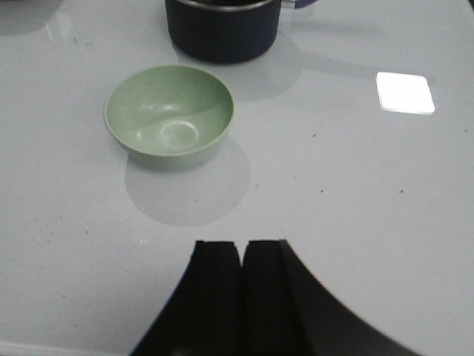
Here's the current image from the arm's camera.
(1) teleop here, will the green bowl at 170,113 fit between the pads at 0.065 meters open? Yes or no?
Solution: No
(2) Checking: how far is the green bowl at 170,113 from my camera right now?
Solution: 0.455 meters
